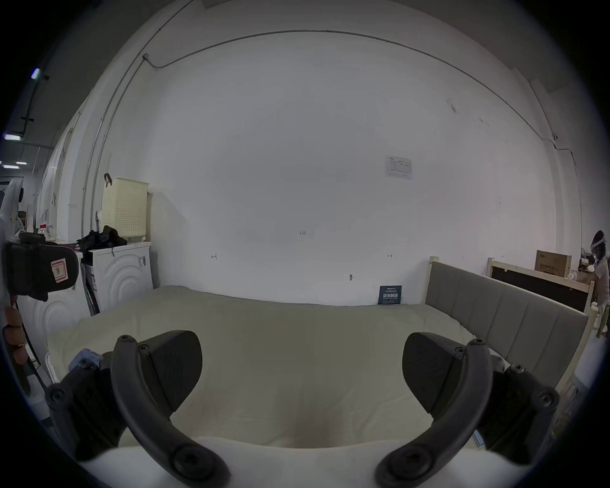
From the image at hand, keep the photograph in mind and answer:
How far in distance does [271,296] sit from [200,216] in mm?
799

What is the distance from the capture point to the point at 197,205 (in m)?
1.205

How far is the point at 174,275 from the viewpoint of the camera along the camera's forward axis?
49.81 inches

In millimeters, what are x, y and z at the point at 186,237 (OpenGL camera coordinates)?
(-929, 55, -1230)

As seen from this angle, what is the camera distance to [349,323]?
2.970 feet

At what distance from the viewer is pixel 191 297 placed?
1063 mm

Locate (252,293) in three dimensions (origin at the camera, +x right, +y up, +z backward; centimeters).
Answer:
(-38.3, -35.4, -124.3)

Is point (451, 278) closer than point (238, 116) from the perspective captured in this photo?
Yes

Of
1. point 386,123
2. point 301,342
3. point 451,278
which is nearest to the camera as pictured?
point 301,342

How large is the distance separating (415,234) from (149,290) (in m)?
2.150

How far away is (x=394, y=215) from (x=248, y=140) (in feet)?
3.903

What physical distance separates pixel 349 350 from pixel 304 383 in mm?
261

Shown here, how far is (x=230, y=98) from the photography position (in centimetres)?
111.1

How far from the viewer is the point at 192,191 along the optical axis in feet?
3.925

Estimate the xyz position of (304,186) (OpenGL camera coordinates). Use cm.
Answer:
(-0.5, 38.4, -116.9)

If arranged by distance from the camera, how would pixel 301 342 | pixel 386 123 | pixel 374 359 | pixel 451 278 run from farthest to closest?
pixel 386 123 > pixel 451 278 > pixel 301 342 > pixel 374 359

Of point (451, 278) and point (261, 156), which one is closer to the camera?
point (451, 278)

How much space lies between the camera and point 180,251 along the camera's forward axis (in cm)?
124.3

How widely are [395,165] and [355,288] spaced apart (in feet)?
3.077

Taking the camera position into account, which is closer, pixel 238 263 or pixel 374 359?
pixel 374 359

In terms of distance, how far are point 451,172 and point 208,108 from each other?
7.029ft

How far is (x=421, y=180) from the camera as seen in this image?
1133 mm

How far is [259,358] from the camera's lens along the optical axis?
58.3cm
